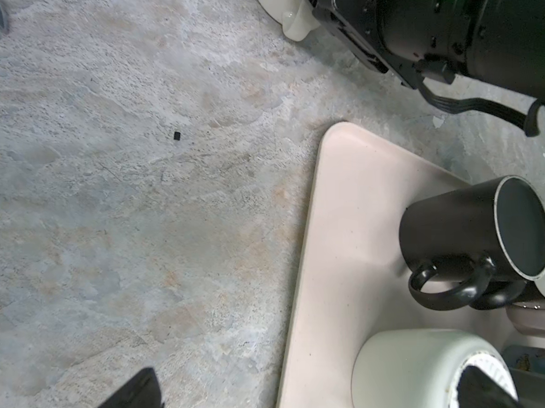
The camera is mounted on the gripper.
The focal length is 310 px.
**Question:** Which vertical edge of the picture, right or left, is furthest from the black mug?
A. left
B. right
**Answer:** A

**Question:** If a hook dragged the beige tray near 355,300 horizontally until it lined up with the picture's centre, would it move right or left?
A. right
B. left
**Answer:** B

**Question:** Is the black mug more or less of a hazard to an arm working on the left side of the view than to one on the right?
A. more
B. less
**Answer:** B

**Question:** Would you be wrong to say the beige tray near 355,300 is in neither the centre nor the left of the picture?
A. yes
B. no
**Answer:** B

